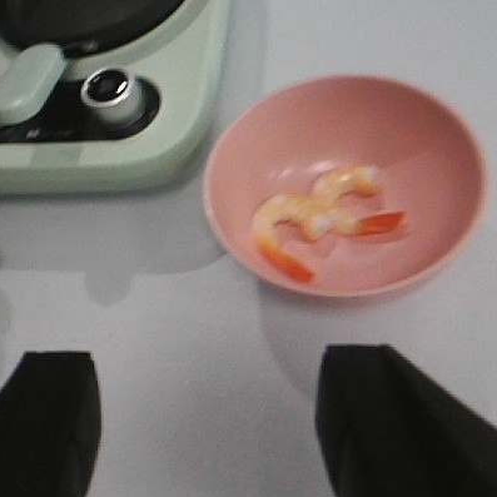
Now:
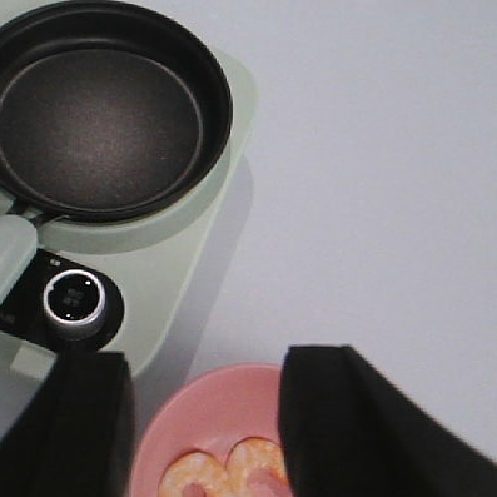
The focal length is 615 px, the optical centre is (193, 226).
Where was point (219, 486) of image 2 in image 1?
[308, 211]
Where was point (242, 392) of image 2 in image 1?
[294, 118]
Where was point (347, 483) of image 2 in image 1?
on the gripper
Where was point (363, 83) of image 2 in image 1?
out of view
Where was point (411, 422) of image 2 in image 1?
on the gripper
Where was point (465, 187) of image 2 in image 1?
out of view
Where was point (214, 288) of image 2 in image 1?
[257, 86]
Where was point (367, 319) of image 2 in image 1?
[415, 52]
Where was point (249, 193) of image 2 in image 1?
[266, 8]
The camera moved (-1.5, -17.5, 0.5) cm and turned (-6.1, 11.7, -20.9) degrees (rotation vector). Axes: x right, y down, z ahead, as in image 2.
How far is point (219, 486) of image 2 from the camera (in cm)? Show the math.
Same point in image 1: (308, 211)
Lens distortion: small
Corrected for the turn = (308, 211) rotated by (6.1, -11.7, 20.9) degrees = (194, 166)
Shift in y = 166 - 486 = -320 px
Pixels from centre = 166 - 226 = -60 px
Depth = (focal length * move down - pixels from centre * move ahead) / shift = (615 * (-17.5) - (-60) * 0.5) / (-320) = (-10762.5 - (-30)) / (-320) = -10732.5 / (-320) = 33.5 cm
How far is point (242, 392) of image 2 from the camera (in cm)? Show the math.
Same point in image 1: (294, 118)
Lens distortion: small
Corrected for the turn = (294, 118) rotated by (6.1, -11.7, 20.9) degrees = (215, 74)
Shift in y = 74 - 392 = -318 px
Pixels from centre = 74 - 226 = -152 px
Depth = (focal length * move down - pixels from centre * move ahead) / shift = (615 * (-17.5) - (-152) * 0.5) / (-318) = (-10762.5 - (-76)) / (-318) = -10686.5 / (-318) = 33.6 cm
